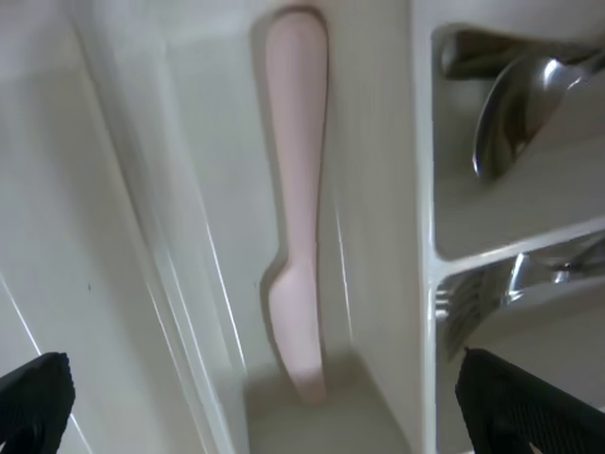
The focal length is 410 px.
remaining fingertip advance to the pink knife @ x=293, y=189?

84 mm

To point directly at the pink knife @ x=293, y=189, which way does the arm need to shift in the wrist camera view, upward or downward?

up

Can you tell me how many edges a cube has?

A cube has twelve edges.

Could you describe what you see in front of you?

I'm looking down into a cutlery organiser divided into compartments. A knife lies on its own in a long compartment near the middle, while a fork and a spoon can be seen in separate compartments on the right. The dark tips of my gripper show at the lower left and lower right.

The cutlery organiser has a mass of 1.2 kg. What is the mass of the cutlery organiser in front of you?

The cutlery organiser has a mass of 1.2 kg.

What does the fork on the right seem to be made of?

The fork seems to be made of shiny metal.

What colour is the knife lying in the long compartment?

Pale pink

